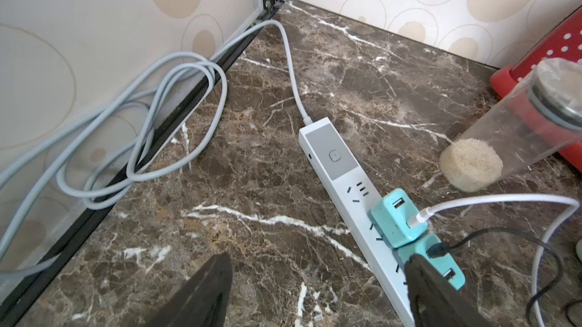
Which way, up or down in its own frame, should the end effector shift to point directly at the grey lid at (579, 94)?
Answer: Up.
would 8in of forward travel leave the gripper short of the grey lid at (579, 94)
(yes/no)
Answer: No.
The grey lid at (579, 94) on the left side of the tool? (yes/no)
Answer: No.
